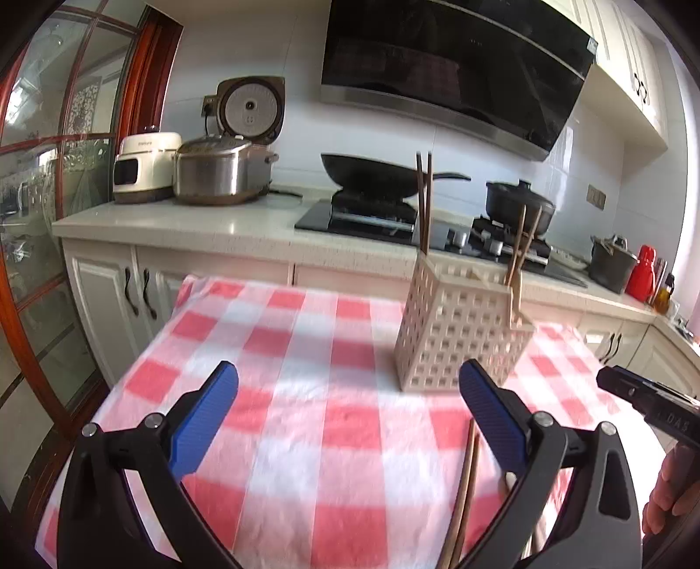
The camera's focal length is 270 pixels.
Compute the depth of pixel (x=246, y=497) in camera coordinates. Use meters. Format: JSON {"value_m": 0.153}
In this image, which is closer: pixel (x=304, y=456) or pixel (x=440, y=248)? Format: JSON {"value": "pixel (x=304, y=456)"}
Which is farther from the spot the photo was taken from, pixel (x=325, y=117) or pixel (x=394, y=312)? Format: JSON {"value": "pixel (x=325, y=117)"}
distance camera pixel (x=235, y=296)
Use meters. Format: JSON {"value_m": 0.427}
